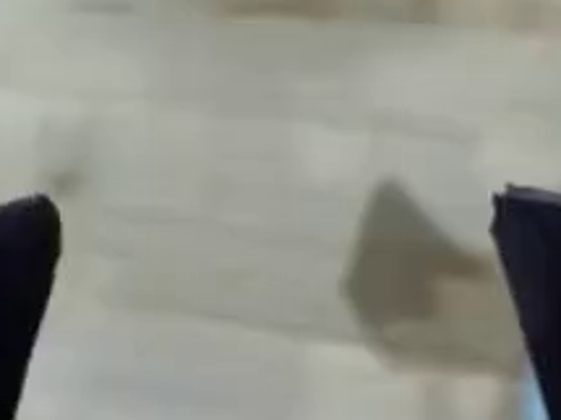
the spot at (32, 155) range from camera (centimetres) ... 44.6
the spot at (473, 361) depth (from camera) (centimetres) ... 38.4
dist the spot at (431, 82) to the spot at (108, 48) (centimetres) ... 15.0
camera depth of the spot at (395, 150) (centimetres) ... 39.4
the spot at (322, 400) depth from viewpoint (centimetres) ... 40.2
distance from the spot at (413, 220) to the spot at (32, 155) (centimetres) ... 18.1
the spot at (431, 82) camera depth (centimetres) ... 39.0
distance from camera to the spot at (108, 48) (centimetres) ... 43.5
